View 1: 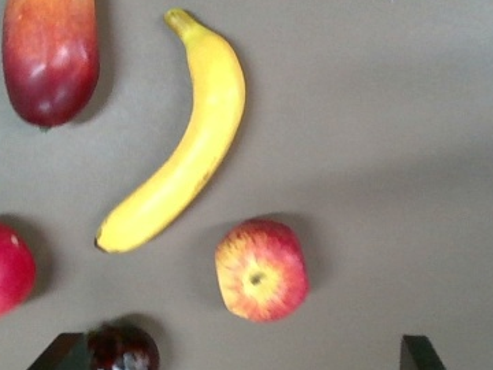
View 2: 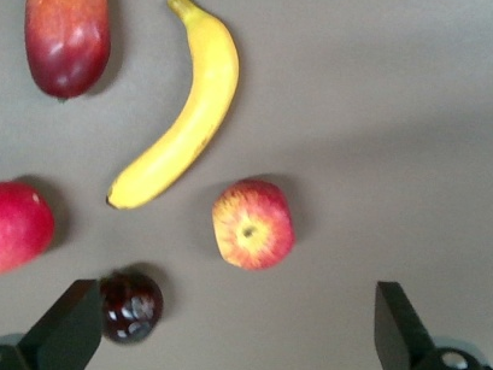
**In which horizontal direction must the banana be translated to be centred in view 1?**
right

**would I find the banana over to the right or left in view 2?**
left

